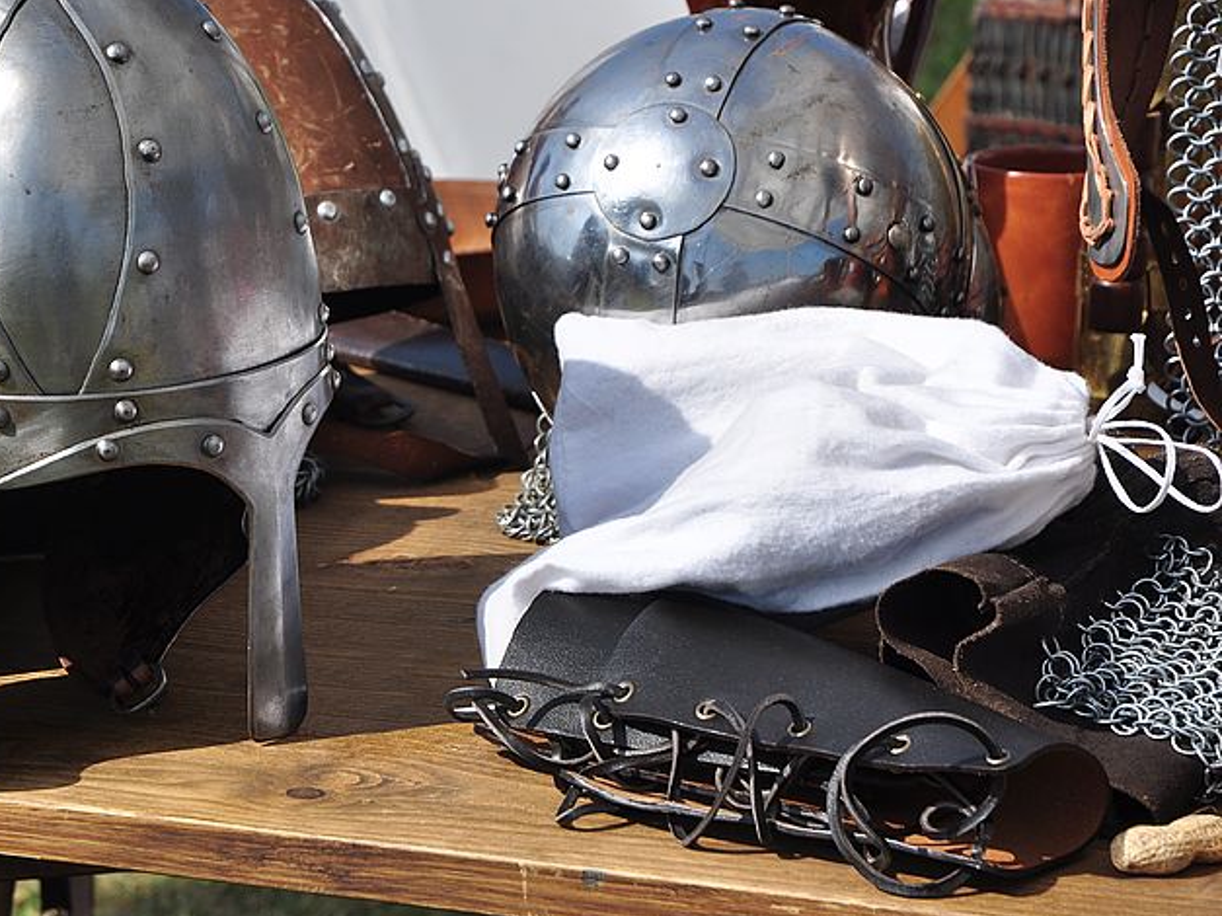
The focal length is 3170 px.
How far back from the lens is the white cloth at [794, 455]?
~4.1 feet.

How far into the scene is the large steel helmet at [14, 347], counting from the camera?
~3.8 feet.

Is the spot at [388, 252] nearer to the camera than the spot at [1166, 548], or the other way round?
The spot at [1166, 548].

